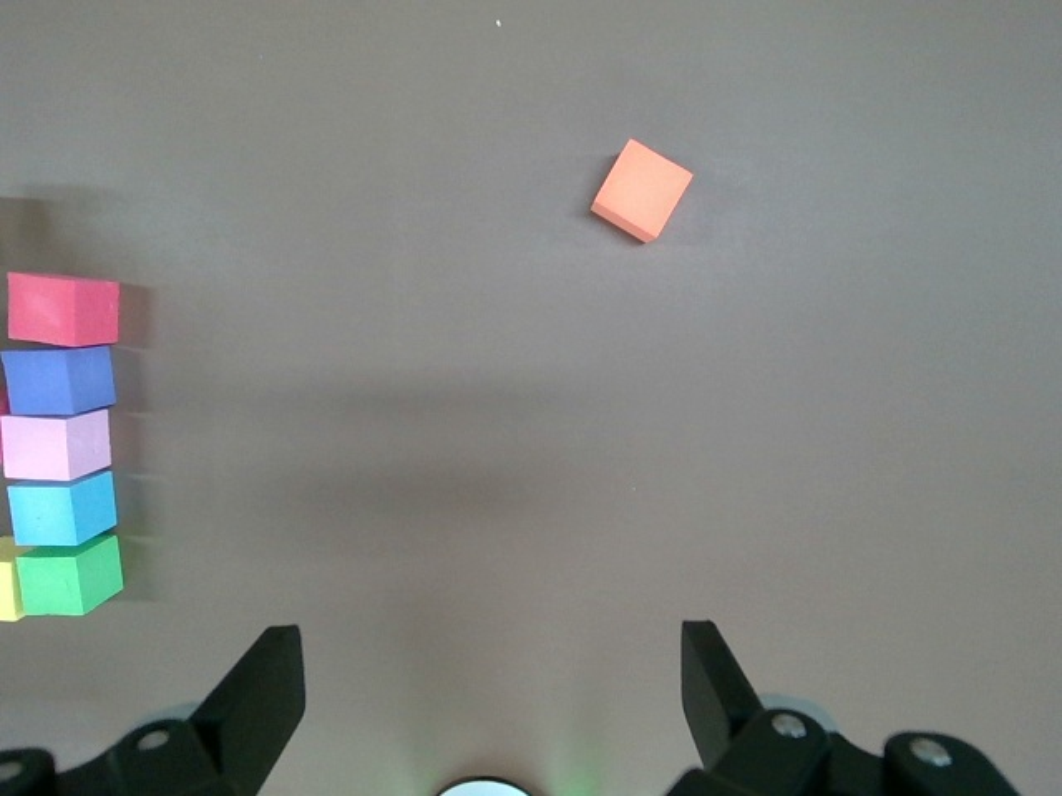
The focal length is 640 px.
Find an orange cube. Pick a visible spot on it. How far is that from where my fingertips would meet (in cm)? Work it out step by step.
Where the fingertips would meet: at (492, 634), depth ≈ 16.4 cm
Orange cube: at (643, 189), depth ≈ 53.7 cm
Ahead = object depth − fingertip depth = 53.7 − 16.4 = 37.3 cm
Right of the fingertips ≈ 10.1 cm
Down from the fingertips ≈ -23.6 cm
Total distance = √(ahead² + right² + down²) = √(37.3² + 10.1² + (-23.6)²) = 45.3 cm
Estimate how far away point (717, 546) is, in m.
0.649
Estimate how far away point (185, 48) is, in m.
0.588
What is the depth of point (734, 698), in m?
0.116
